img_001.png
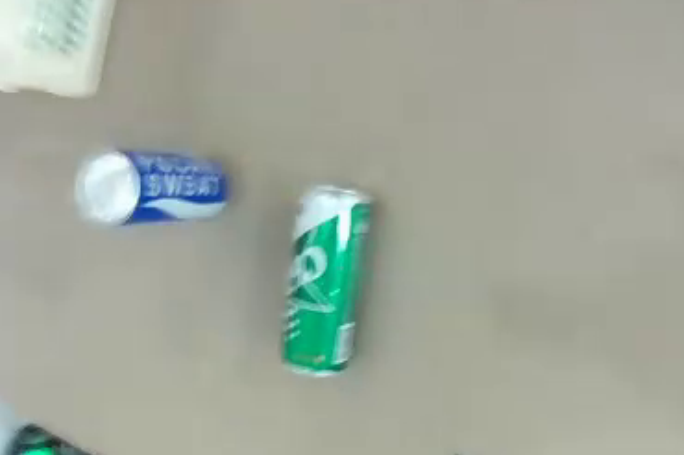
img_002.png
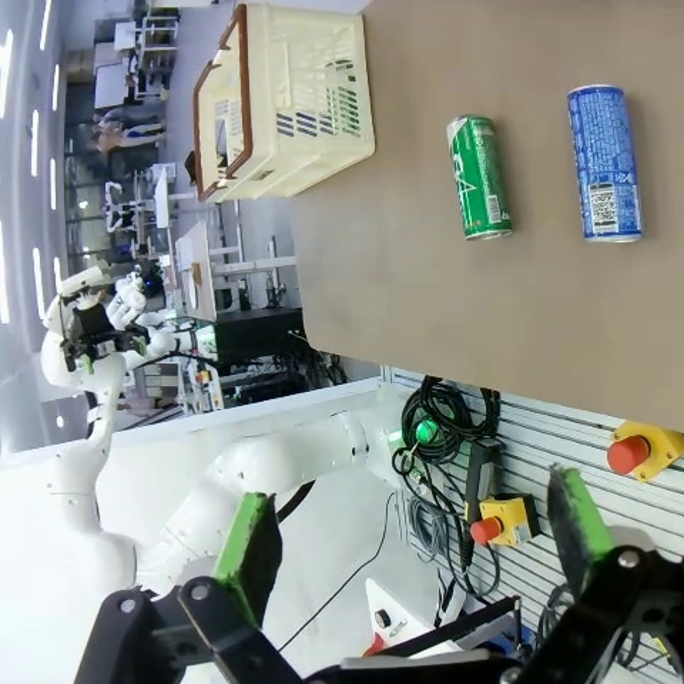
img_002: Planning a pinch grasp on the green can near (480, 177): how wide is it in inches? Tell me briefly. The real-world width of the green can near (480, 177) is close to 2.0 inches.
